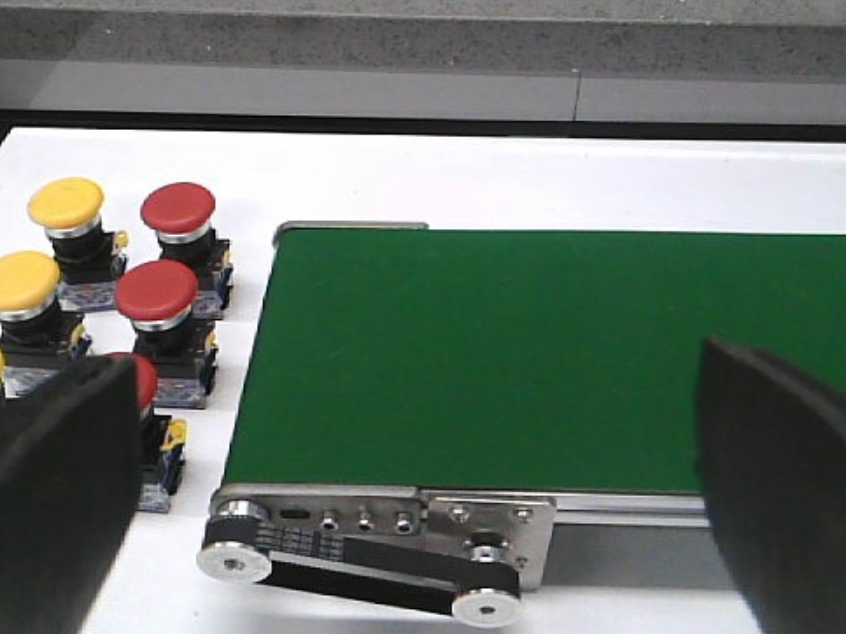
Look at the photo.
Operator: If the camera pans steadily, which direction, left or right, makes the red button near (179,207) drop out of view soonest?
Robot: Right.
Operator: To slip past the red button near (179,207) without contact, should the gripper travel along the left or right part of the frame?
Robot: Right.
